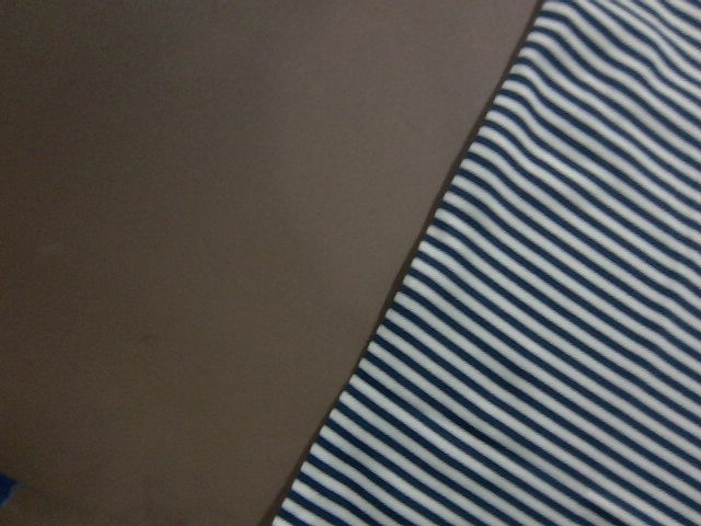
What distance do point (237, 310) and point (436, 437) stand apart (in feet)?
0.255

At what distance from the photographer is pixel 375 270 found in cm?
17.0

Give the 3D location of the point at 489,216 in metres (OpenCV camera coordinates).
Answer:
(0.046, -0.017, 0.170)

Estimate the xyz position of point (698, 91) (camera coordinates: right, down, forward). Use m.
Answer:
(0.120, -0.060, 0.175)

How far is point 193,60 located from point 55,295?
90mm

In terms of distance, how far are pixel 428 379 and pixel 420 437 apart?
0.019 m

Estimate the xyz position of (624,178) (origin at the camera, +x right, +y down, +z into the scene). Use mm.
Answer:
(93, -30, 173)

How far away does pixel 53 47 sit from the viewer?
16.8 centimetres

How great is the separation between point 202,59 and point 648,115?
153mm

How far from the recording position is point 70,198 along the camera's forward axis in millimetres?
167

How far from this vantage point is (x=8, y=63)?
168 millimetres

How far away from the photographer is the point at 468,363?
0.553 ft

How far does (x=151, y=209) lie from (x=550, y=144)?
0.444 feet

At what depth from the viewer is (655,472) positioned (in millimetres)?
169

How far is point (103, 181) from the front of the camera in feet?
0.549

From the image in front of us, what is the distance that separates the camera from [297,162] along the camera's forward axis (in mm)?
170

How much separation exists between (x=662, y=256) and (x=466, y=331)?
0.235ft

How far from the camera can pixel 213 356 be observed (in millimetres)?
166
